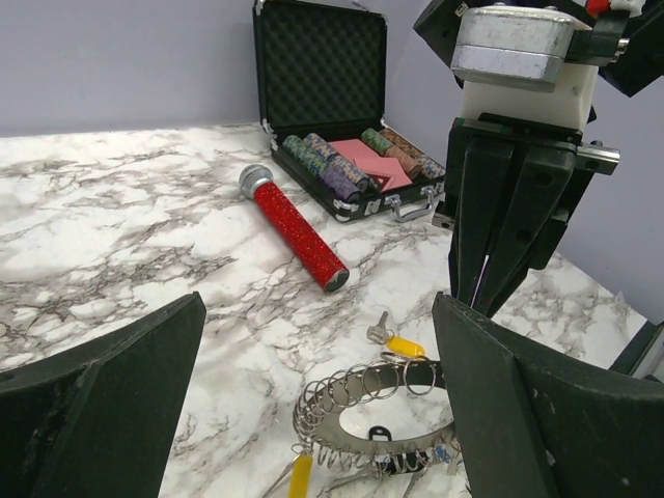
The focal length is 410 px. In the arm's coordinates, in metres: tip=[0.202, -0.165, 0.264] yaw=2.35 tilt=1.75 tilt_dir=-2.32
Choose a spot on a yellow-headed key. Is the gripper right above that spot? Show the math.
Yellow-headed key: pixel (301, 471)
Spot straight below the gripper: below the picture
Gap right in the picture ≈ 0.041 m
Gap up in the picture ≈ 0.036 m
Picture right, in the arm's axes = (cos(yaw), sin(yaw)) = (cos(2.35), sin(2.35)) = (-0.703, 0.711)
Picture up, in the arm's axes = (-sin(yaw), cos(yaw)) = (-0.711, -0.703)
Move = gap right × picture right + gap up × picture up = 0.041 × (-0.703, 0.711) + 0.036 × (-0.711, -0.703) = (-0.054, 0.004) m
Goal = tip + move = (0.202, -0.165) + (-0.054, 0.004) = (0.148, -0.161) m
Distance to move = √((-0.054)² + 0.004²) = 0.054 m
Lined up (within 0.02 m)? 0.054 ≥ 0.02, so no
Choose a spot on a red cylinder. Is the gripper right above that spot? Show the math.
Red cylinder: pixel (309, 248)
Spot straight below the gripper: below the picture
Gap right in the picture ≈ 0.031 m
Gap up in the picture ≈ 0.298 m
Picture right, in the arm's axes = (cos(yaw), sin(yaw)) = (cos(2.35), sin(2.35)) = (-0.703, 0.711)
Picture up, in the arm's axes = (-sin(yaw), cos(yaw)) = (-0.711, -0.703)
Move = gap right × picture right + gap up × picture up = 0.031 × (-0.703, 0.711) + 0.298 × (-0.711, -0.703) = (-0.234, -0.187) m
Goal = tip + move = (0.202, -0.165) + (-0.234, -0.187) = (-0.032, -0.352) m
Distance to move = √((-0.234)² + (-0.187)²) = 0.300 m
Lined up (within 0.02 m)? 0.300 ≥ 0.02, so no
